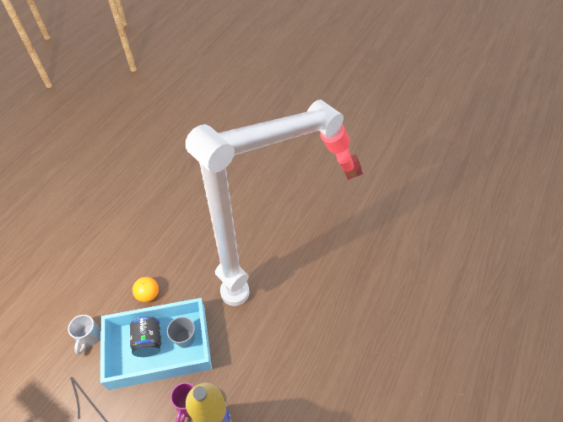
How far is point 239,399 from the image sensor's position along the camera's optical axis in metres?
1.313

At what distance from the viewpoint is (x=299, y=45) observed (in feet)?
7.515

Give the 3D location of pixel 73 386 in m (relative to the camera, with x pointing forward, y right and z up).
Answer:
(1.329, -0.604, -0.507)

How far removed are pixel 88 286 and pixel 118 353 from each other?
0.879 feet

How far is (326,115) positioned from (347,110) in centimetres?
82.3

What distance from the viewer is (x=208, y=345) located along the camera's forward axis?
1.399 m

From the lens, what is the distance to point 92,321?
1371mm

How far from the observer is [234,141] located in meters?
0.982

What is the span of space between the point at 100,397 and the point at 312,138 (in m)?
1.213

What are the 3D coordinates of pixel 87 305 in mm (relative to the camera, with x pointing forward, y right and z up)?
(1484, -625, -302)

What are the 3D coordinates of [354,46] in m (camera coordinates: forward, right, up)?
(2.282, 0.355, 0.796)

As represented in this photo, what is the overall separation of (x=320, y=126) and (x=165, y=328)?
776mm

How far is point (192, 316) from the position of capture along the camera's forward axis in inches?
57.44

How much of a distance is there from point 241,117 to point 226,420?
123.8cm

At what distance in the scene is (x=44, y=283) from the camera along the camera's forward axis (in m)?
1.530

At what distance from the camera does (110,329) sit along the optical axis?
1422 millimetres

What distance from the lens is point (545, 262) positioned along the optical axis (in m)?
1.575
